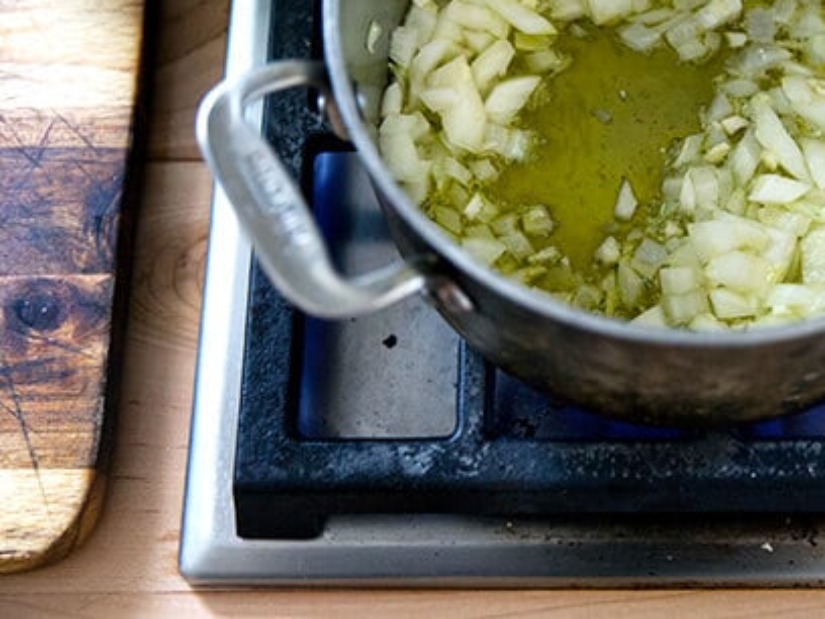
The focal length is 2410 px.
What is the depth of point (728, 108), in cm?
88.9
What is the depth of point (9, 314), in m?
0.875
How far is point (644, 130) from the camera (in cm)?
88.9
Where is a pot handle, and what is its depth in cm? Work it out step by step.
Pixel: (286, 201)
Edge pixels: (221, 83), (350, 316)
Span in pixels = √((350 − 221)² + (316 − 83)²) = 266 px
Physical span ≈ 8.1 cm
Depth = focal length × physical span ÷ span in pixels = 2410 × 8.1 ÷ 266 = 73.4 cm
